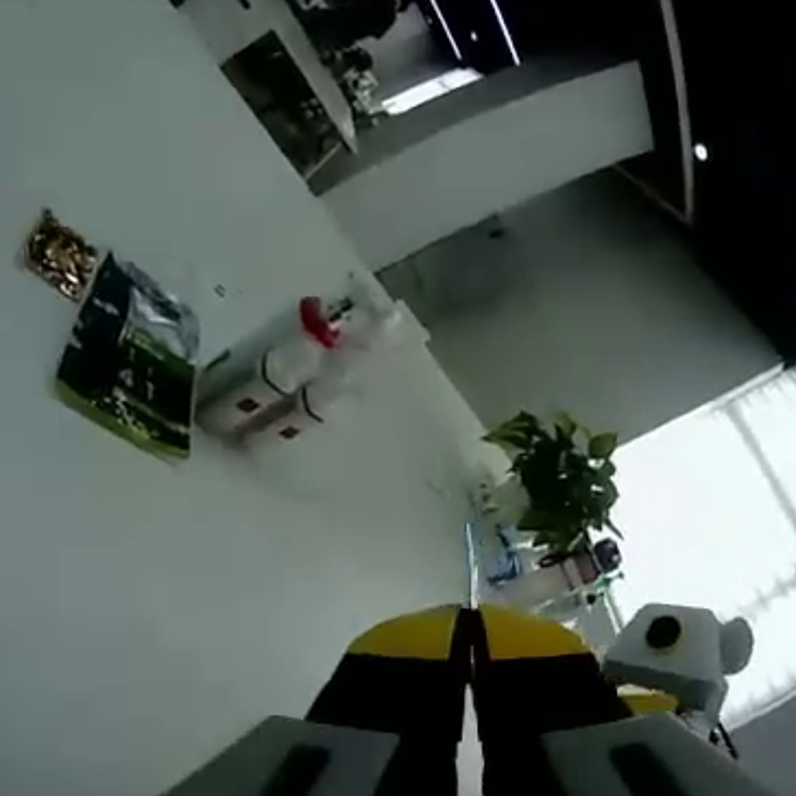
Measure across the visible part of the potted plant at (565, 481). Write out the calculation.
True size ≈ 26.4 cm
Endpoints: (504, 484), (613, 479)
Apparent size = √((613 - 504)² + (484 - 479)²) = 109 px
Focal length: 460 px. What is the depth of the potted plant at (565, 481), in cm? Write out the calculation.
Distance = focal length · true size / apparent size = 460 · 26.4 / 109 = 111.4 cm
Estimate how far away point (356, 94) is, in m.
4.092
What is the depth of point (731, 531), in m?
2.064
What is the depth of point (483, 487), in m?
1.059
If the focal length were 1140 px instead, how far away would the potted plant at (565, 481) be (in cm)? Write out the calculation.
Distance = focal length · true size / apparent size = 1140 · 26.4 / 109 = 276.1 cm
